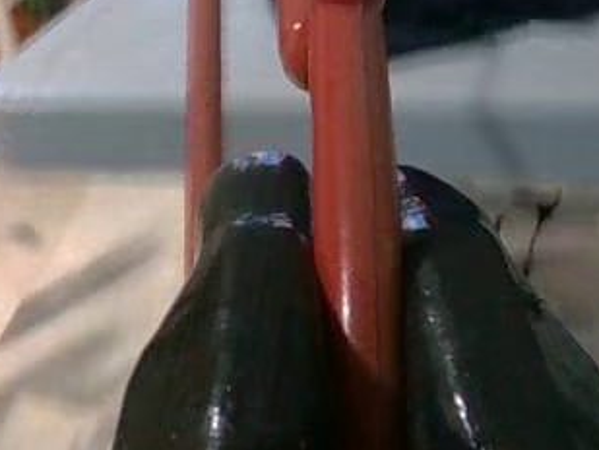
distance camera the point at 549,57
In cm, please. 35.6
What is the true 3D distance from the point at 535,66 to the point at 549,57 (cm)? 1.3
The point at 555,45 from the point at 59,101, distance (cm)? 23.3
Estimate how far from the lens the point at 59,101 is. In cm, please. 36.2
